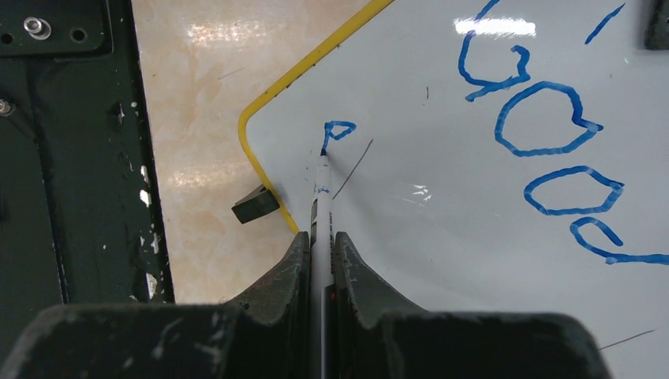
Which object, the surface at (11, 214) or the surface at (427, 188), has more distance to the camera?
the surface at (11, 214)

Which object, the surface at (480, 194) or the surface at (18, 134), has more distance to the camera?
the surface at (18, 134)

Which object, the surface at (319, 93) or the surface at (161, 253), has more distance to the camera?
the surface at (161, 253)

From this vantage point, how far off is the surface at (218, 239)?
0.243 m

